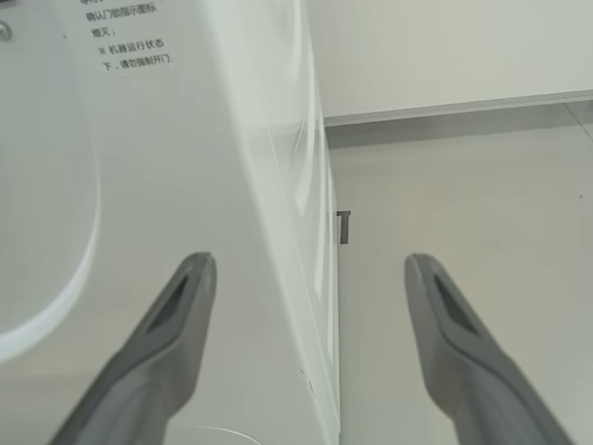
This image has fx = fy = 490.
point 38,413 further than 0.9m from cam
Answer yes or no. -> No
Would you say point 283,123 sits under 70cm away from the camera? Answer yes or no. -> Yes
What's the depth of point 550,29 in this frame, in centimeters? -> 72cm or so.
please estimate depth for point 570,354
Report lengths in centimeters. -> I'd estimate 51cm.
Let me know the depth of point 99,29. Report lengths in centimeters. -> 18cm or so.
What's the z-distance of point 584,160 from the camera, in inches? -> It's about 30in away.
